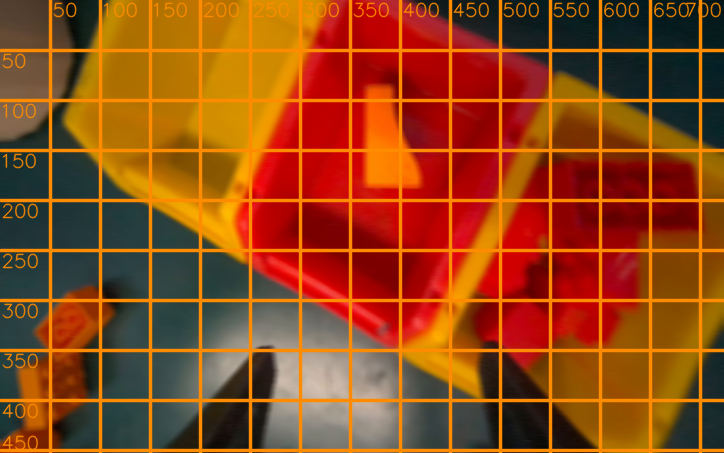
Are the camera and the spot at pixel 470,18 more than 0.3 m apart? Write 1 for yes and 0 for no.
0
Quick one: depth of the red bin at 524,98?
0.13 m.
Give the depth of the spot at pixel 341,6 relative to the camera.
0.14 m.
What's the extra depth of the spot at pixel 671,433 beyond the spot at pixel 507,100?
0.06 m.
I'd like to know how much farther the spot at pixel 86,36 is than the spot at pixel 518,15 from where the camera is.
0.04 m.
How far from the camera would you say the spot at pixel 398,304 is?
0.21 m.
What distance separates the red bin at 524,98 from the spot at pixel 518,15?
0.11 m.
